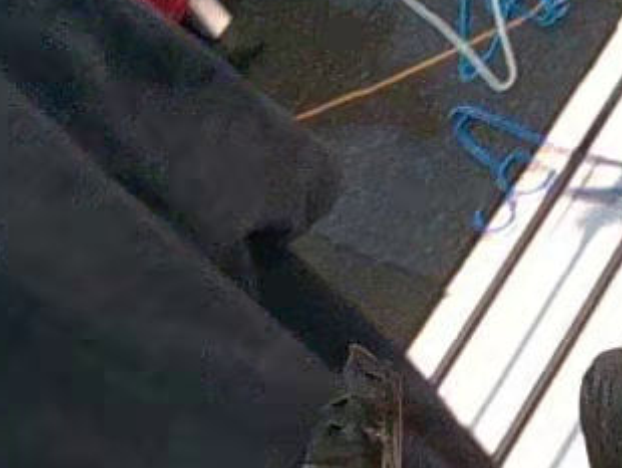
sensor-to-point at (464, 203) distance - 100.9 cm
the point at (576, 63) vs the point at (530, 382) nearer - the point at (530, 382)
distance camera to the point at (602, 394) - 8.7 cm
